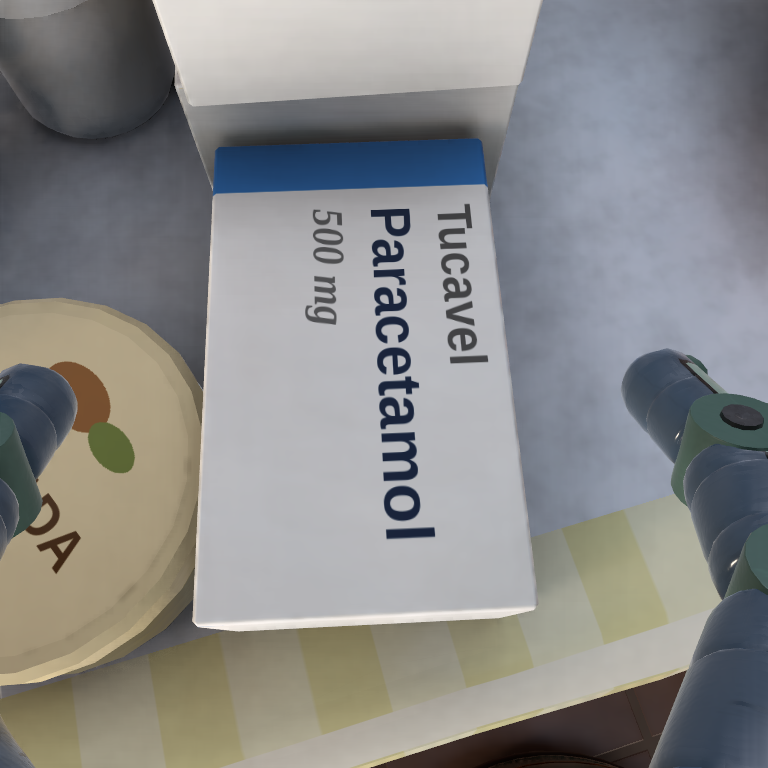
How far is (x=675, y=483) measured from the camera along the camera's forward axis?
81mm

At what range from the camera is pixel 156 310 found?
0.188 m

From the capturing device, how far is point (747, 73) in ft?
0.719

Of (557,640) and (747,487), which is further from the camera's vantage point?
(557,640)

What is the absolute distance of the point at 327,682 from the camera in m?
0.154

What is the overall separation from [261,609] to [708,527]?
0.265 feet

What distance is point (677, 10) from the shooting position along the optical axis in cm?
22.9

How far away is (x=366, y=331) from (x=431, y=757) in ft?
2.900

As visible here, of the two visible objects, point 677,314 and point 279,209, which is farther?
point 677,314

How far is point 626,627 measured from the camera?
0.523ft

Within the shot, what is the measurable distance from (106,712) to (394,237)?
0.122m

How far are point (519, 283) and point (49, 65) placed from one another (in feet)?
0.449

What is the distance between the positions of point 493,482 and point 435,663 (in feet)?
0.171

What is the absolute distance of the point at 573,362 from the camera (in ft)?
0.601

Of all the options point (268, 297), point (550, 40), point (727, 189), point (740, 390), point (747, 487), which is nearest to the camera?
point (747, 487)

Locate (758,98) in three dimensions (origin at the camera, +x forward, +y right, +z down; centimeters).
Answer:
(21.6, 11.7, -8.9)

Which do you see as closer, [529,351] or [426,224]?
[426,224]

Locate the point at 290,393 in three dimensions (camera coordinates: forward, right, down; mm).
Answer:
(137, -19, 2)

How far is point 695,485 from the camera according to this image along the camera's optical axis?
7.3 cm

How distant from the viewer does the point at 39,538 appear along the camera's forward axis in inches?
5.35

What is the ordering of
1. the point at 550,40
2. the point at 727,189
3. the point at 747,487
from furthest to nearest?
1. the point at 550,40
2. the point at 727,189
3. the point at 747,487

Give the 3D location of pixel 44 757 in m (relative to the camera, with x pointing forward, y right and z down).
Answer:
(0.149, -0.073, 0.081)
